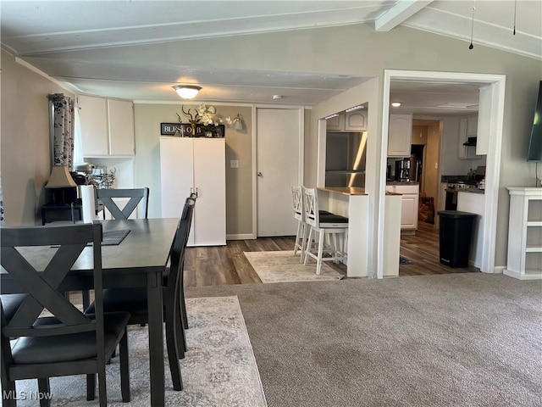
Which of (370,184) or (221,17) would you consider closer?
(221,17)

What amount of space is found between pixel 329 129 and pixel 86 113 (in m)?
3.57

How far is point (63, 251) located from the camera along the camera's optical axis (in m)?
1.35

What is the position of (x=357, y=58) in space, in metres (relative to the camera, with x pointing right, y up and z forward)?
(0.86, 1.43, 3.63)

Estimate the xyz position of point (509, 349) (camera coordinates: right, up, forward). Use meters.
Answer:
(1.55, -0.95, 2.38)

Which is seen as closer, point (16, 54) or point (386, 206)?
point (16, 54)

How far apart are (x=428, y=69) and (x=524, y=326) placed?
8.34 ft

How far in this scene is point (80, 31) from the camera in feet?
9.23

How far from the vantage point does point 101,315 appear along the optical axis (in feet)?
4.73

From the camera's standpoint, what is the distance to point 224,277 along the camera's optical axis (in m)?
3.91

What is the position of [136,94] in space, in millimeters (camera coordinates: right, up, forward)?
(-1821, 1476, 4957)

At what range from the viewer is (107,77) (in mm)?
3871

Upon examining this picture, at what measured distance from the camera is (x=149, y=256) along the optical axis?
1.70m

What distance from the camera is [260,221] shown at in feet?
19.9

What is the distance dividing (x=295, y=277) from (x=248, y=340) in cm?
152

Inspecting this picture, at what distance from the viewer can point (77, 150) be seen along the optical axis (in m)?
4.96

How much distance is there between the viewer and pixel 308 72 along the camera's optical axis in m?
3.56

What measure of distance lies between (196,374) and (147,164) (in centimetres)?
406

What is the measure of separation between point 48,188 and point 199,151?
2.10m

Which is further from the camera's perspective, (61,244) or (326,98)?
(326,98)

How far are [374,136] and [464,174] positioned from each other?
451 cm

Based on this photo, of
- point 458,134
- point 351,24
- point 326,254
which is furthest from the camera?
point 458,134

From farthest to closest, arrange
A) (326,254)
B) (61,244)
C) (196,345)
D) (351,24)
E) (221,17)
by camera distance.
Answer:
(326,254), (351,24), (221,17), (196,345), (61,244)
